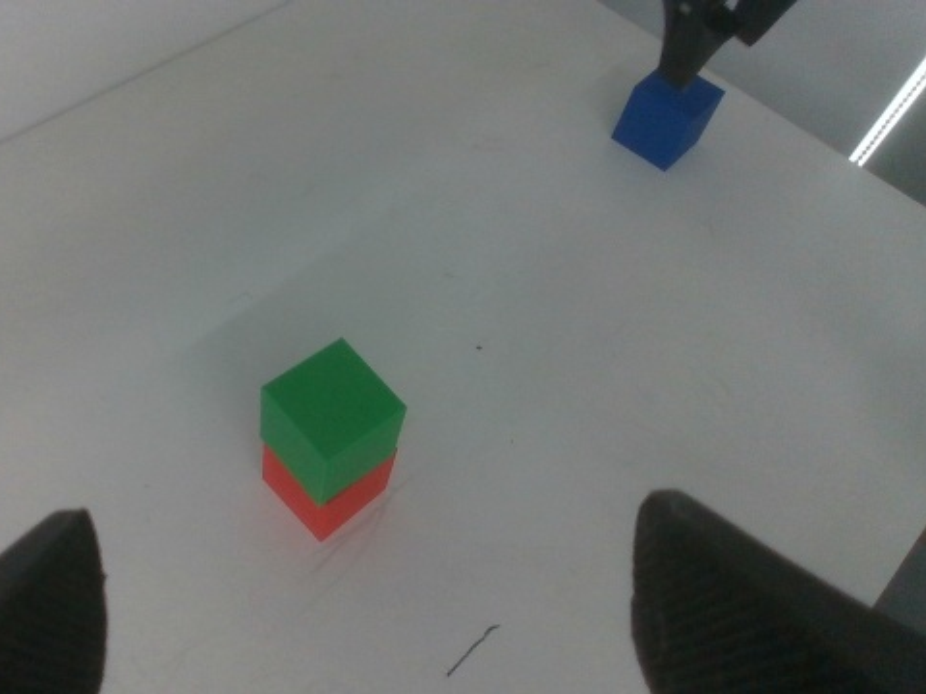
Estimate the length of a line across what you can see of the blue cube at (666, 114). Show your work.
True size: about 6.0 cm
Endpoints: (630, 94), (701, 134)
Apparent size = sqrt((701 - 630)^2 + (134 - 94)^2) = 81 px
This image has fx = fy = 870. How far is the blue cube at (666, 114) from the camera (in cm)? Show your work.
Depth = focal length * true size / apparent size = 870 * 6.0 / 81 = 64.4 cm
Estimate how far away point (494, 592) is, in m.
0.470
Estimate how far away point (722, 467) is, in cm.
52.1
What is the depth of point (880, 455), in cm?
53.1
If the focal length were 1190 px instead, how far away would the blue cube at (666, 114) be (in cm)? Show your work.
Depth = focal length * true size / apparent size = 1190 * 6.0 / 81 = 88.1 cm
